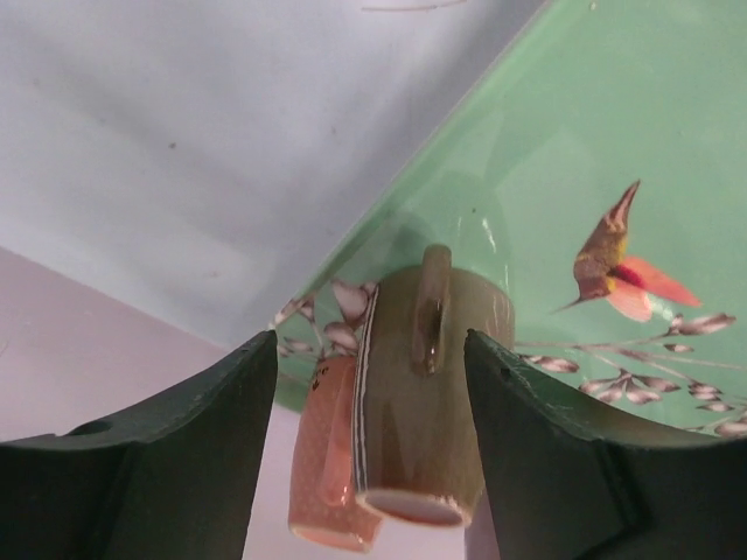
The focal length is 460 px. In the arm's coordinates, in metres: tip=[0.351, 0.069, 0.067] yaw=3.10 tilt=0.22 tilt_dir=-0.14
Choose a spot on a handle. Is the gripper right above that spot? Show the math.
Handle: pixel (432, 298)
Going straight down, the gripper lands at: (398, 239)
Gap right in the image ≈ 0.017 m
Gap up in the image ≈ 0.001 m
Image right, in the arm's axes = (cos(yaw), sin(yaw)) = (cos(3.10), sin(3.10)) = (-0.999, 0.042)
Image up, in the arm's axes = (-sin(yaw), cos(yaw)) = (-0.042, -0.999)
Move = gap right * image right + gap up * image up = 0.017 * (-0.999, 0.042) + 0.001 * (-0.042, -0.999) = (-0.017, 0.000) m
Target = tip + move = (0.351, 0.069) + (-0.017, 0.000) = (0.334, 0.069) m
Distance to move = sqrt((-0.017)^2 + 0.000^2) = 0.017 m
Lined up (within 0.02 m)? 0.017 < 0.02, so yes
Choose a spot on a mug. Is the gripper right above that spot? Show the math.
Mug: pixel (416, 457)
Going straight down, the gripper lands at: (398, 239)
Gap right in the image ≈ 0.020 m
Gap up in the image ≈ -0.025 m
Image right, in the arm's axes = (cos(yaw), sin(yaw)) = (cos(3.10), sin(3.10)) = (-0.999, 0.042)
Image up, in the arm's axes = (-sin(yaw), cos(yaw)) = (-0.042, -0.999)
Move = gap right * image right + gap up * image up = 0.020 * (-0.999, 0.042) + (-0.025) * (-0.042, -0.999) = (-0.019, 0.026) m
Target = tip + move = (0.351, 0.069) + (-0.019, 0.026) = (0.332, 0.095) m
Distance to move = sqrt((-0.019)^2 + 0.026^2) = 0.032 m
Lined up (within 0.02 m)? 0.032 >= 0.02, so no
